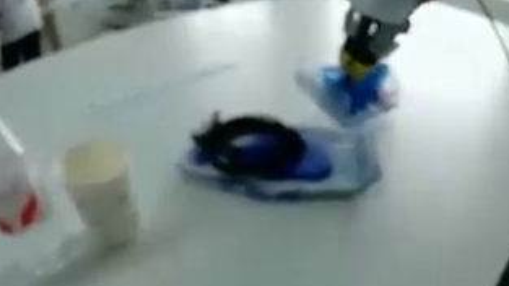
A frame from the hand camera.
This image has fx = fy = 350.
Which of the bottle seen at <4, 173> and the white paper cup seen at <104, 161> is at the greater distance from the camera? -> The white paper cup.
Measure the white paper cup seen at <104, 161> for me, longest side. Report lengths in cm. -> About 9.2 centimeters.
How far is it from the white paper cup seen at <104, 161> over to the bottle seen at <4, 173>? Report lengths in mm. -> About 92 millimeters.
